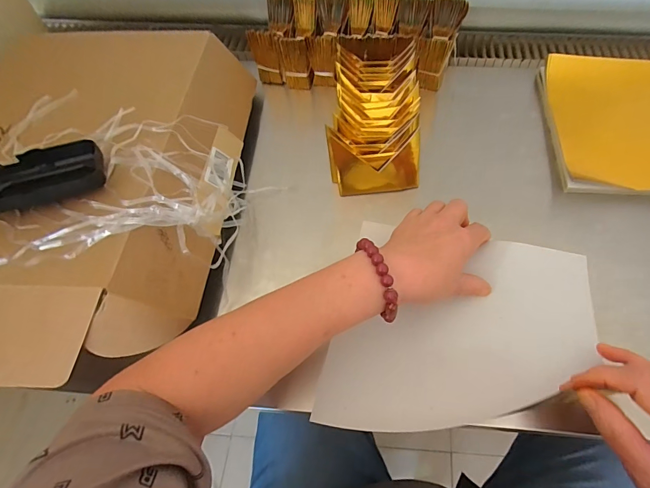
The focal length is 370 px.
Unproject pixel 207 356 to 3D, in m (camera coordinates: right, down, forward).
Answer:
(-0.082, 0.080, 0.276)

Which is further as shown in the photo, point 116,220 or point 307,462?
point 307,462

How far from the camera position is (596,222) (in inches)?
15.34

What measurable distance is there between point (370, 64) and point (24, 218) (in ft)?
1.36

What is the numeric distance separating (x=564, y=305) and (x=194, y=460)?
0.34 meters

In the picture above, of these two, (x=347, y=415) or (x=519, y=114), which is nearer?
(x=347, y=415)

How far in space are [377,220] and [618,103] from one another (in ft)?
1.21

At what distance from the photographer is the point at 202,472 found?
0.24 meters

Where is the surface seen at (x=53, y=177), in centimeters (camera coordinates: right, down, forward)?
(-25.8, -6.4, 38.9)

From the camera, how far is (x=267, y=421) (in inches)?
19.34

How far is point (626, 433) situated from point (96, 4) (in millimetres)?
906

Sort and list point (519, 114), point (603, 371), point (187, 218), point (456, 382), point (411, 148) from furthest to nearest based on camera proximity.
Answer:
point (519, 114)
point (411, 148)
point (187, 218)
point (456, 382)
point (603, 371)

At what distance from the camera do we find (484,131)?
1.581ft

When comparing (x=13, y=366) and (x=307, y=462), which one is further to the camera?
(x=307, y=462)

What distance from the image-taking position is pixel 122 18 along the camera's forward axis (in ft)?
2.33

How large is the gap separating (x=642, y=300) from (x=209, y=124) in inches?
20.10

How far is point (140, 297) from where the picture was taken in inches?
13.58

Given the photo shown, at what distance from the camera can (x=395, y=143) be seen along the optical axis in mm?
423

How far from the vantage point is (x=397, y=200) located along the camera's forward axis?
43.9 centimetres

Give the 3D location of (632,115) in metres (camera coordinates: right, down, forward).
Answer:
(0.410, -0.171, 0.449)

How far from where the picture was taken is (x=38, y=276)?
337 mm

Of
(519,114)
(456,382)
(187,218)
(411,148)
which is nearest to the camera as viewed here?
(456,382)

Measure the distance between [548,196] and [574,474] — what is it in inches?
12.69
